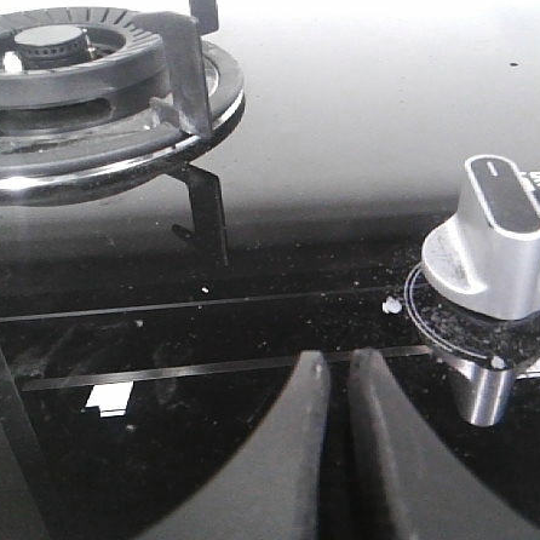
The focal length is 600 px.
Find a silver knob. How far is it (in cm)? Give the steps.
Location: (492, 260)
Endpoints: (470, 309), (530, 193)
Size in the image = √((530 − 470)² + (309 − 193)²) = 131 px
Actual size ≈ 3.6 cm
Depth = focal length × actual size ÷ size in the image = 600 × 3.6 ÷ 131 = 16.5 cm
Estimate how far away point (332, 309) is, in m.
0.184
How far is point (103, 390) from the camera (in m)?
0.160
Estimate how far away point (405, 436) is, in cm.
7.6
